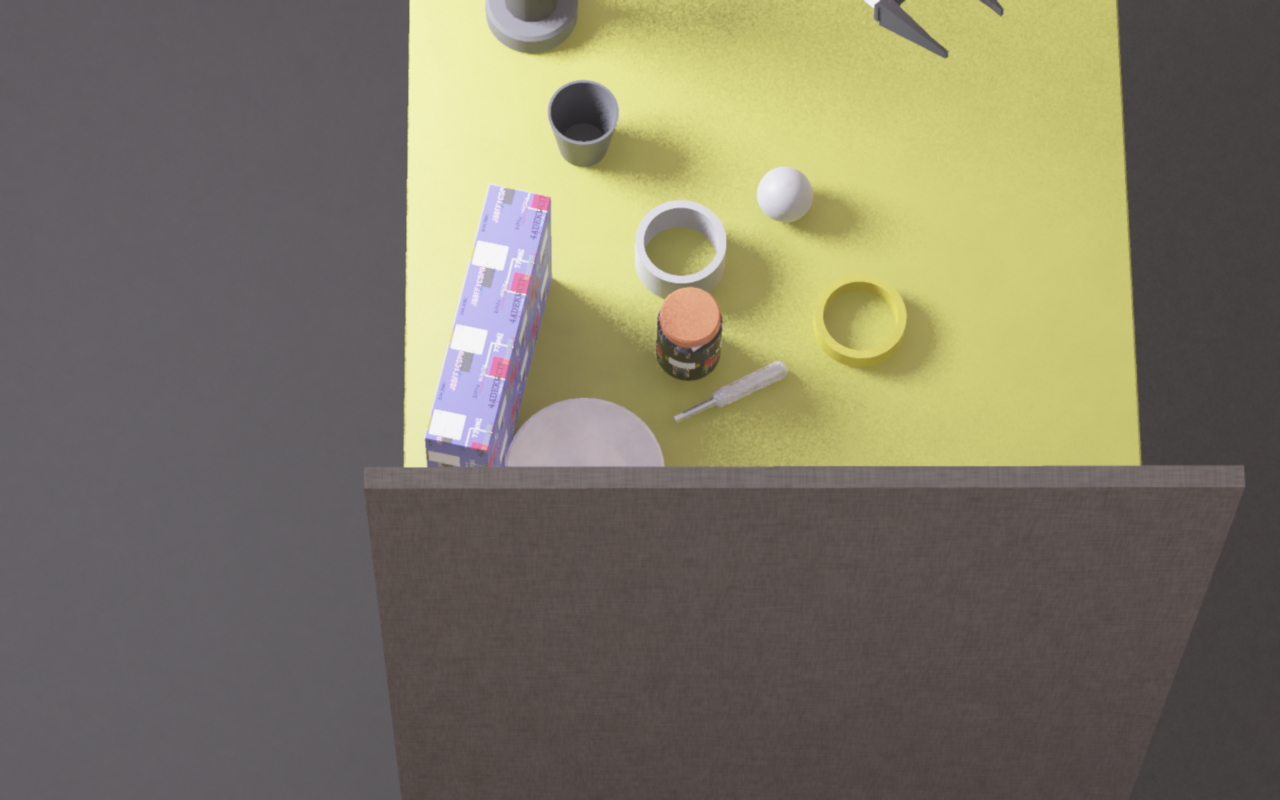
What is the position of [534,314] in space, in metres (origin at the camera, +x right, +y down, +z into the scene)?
(-0.105, -0.085, 4.551)

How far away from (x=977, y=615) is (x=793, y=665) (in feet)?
0.712

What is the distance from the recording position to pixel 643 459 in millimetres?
4567

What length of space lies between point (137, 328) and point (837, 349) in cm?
132.7

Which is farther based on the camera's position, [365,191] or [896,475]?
[365,191]

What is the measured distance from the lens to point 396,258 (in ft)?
18.657

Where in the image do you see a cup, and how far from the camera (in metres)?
(583, 121), 4.714 metres

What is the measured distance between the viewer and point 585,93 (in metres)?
4.670

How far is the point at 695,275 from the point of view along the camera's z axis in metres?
4.606

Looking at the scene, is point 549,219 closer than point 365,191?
Yes

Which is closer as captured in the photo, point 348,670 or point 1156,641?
point 1156,641

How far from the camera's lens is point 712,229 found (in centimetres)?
464.0

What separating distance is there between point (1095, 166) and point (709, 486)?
92.7 centimetres

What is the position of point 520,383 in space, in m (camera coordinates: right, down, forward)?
(-0.119, -0.016, 4.554)

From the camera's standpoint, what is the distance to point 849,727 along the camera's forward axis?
4.552m

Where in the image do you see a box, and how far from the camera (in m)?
[493,333], 4.418 m

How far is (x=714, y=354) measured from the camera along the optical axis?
457.5 cm

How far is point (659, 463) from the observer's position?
14.943 ft

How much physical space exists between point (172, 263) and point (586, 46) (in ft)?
3.549
